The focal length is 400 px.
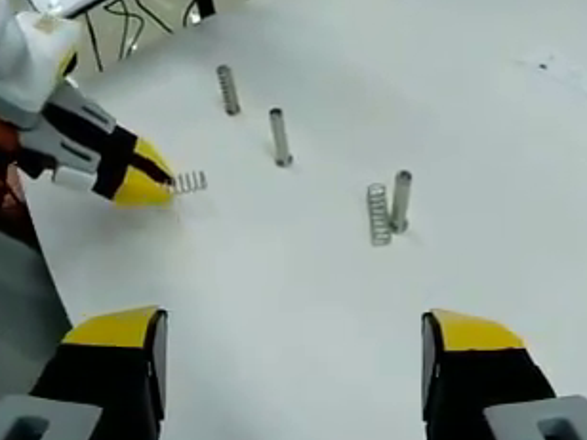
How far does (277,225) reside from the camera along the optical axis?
0.330m

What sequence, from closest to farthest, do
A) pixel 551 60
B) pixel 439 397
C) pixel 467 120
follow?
pixel 439 397
pixel 467 120
pixel 551 60

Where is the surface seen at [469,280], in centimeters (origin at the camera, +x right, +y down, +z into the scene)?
(12.9, 4.9, 27.8)

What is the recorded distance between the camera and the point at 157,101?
0.463 metres

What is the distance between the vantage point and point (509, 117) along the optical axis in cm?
37.8

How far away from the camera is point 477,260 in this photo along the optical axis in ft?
0.942

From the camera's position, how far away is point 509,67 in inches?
17.09

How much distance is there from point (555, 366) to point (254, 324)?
0.707 feet

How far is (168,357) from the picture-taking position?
0.267 metres

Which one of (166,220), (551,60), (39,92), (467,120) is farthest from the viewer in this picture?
(551,60)

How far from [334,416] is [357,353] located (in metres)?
0.046

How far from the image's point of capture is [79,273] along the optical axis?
316 millimetres

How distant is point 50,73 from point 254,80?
28.5 centimetres

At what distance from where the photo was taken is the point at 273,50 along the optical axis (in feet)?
1.670

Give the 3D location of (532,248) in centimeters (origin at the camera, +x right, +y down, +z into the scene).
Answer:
(19.0, 3.1, 28.4)

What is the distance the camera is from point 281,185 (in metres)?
0.357

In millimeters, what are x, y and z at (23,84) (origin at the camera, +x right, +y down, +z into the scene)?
(-173, -78, 205)

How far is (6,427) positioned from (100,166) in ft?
0.837

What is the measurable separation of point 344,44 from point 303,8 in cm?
14.6

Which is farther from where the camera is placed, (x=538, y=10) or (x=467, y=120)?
(x=538, y=10)

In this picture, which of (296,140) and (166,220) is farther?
(296,140)

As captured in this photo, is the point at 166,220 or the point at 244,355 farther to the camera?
the point at 166,220

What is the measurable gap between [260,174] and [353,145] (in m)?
0.093
